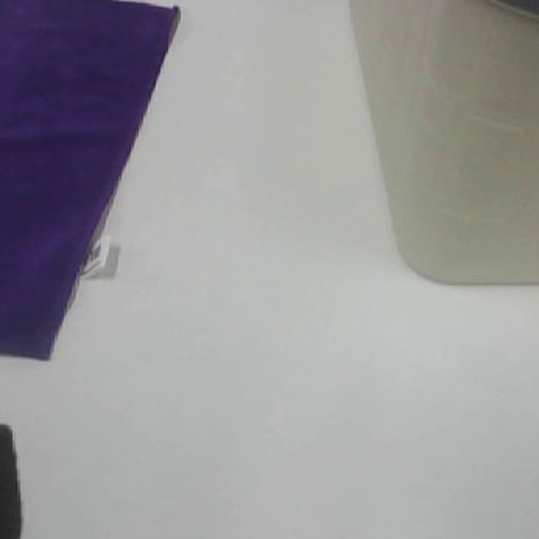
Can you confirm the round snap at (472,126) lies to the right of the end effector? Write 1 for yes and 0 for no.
No round snap in this image
Locate a tag with one point.
(102,259)
